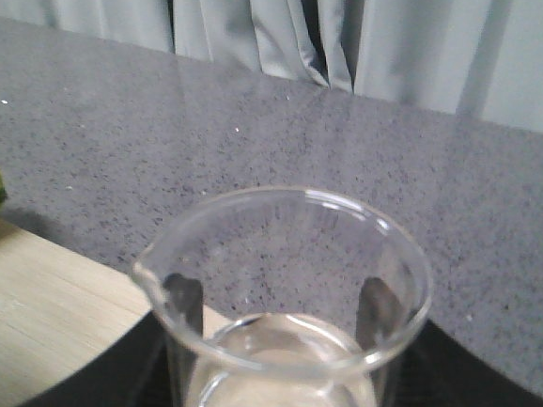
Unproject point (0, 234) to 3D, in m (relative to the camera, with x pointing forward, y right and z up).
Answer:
(0.254, -0.145, -0.016)

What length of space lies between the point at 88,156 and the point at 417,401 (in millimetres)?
344

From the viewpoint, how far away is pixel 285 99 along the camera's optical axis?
0.466 meters

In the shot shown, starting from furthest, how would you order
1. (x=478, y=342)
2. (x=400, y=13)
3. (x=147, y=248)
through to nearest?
(x=400, y=13) > (x=147, y=248) > (x=478, y=342)

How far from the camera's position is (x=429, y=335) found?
0.085 m

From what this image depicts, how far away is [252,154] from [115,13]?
1.087ft

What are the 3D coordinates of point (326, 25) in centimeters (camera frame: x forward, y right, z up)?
(44.9, 5.4, 17.6)

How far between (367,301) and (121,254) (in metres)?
0.205

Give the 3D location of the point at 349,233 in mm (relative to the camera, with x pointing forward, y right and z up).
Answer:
(131, 22, -9)

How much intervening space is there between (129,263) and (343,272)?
6.67 inches

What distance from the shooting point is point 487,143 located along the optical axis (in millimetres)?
403

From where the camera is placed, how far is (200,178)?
1.127 feet

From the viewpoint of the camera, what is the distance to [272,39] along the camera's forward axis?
50.1 centimetres

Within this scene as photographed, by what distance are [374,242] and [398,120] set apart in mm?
286

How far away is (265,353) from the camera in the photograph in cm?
9.9

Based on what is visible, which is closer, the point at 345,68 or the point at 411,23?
the point at 411,23

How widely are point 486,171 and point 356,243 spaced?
278 millimetres

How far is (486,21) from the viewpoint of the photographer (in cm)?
41.9

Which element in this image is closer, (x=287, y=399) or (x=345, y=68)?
(x=287, y=399)

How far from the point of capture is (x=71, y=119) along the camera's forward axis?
0.413 metres

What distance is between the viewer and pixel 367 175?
0.355 metres

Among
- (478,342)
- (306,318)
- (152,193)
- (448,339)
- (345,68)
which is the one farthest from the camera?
(345,68)
